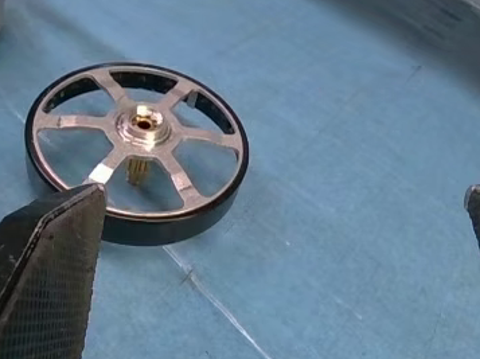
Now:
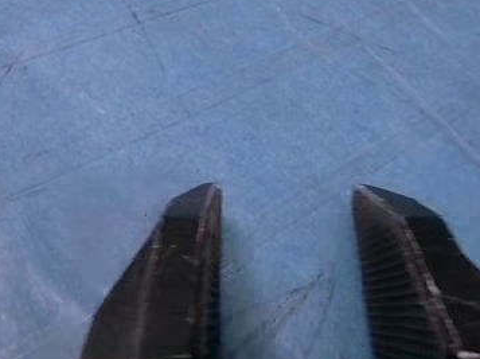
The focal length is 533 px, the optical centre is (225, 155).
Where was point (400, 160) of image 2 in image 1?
out of view
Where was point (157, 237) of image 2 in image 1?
on the gripper
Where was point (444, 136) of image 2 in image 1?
out of view
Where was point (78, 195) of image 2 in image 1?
out of view
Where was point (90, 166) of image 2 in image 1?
out of view
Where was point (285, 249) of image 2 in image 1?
out of view
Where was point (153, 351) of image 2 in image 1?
on the gripper
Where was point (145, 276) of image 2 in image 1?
on the gripper
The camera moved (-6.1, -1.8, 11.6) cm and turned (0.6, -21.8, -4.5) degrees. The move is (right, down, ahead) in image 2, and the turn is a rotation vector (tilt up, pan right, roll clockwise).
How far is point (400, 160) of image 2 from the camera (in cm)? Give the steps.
Match in image 1: out of view, so can't triangulate
Depth ~ 12.8 cm
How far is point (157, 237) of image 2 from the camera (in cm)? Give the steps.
Match in image 1: it moves with the camera, so can't triangulate
Depth ~ 7.9 cm
